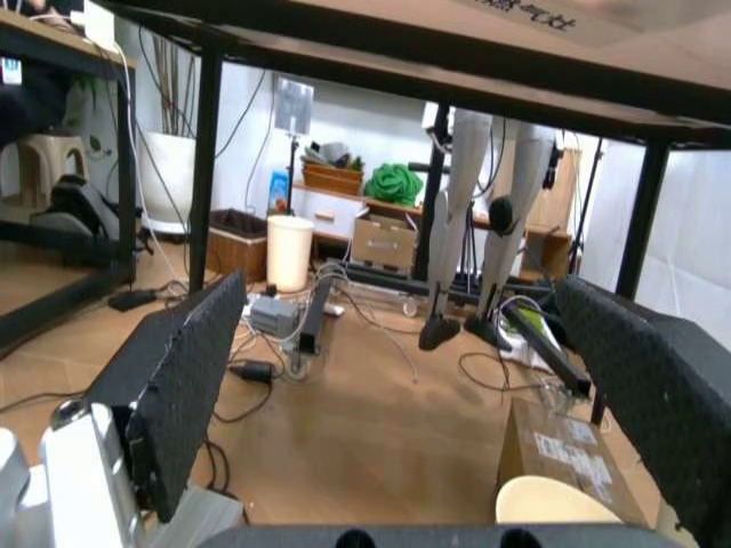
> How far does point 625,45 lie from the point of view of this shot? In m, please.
0.5
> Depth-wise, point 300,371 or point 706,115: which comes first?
point 706,115
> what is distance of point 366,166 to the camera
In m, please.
2.7
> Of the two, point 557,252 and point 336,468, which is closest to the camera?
point 336,468
